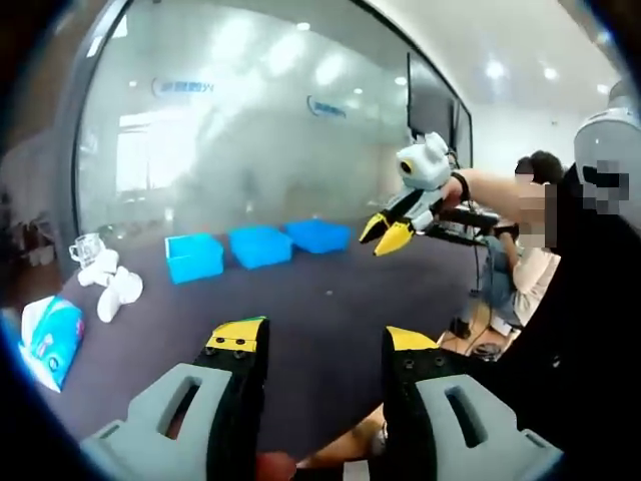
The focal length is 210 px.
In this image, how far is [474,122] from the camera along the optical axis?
2.519 m

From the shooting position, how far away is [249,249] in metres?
0.411

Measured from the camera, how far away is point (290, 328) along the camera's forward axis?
0.837 ft

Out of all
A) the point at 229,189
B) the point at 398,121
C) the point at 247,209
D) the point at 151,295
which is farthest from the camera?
the point at 398,121

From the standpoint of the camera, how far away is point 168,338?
18.9 cm

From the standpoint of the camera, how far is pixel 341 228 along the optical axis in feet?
1.948

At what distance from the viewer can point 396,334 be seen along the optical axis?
9.1 centimetres

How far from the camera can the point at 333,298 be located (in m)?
0.335

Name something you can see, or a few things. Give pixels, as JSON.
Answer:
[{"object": "glass wall", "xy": [251, 130]}, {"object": "tissue pack", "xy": [49, 335]}, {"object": "glass cup", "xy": [84, 248]}, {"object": "person", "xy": [591, 301]}]

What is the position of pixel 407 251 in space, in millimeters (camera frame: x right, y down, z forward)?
(229, 54, 574)

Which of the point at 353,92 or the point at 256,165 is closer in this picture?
the point at 256,165

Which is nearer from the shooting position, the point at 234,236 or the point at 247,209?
the point at 234,236

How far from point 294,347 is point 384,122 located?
1305 mm

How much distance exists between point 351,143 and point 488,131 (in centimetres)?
304.3

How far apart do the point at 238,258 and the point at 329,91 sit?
2.805 ft

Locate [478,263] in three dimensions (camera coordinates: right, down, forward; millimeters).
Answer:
(422, 87, 479)

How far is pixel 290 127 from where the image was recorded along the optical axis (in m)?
0.786

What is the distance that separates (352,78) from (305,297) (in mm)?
1110
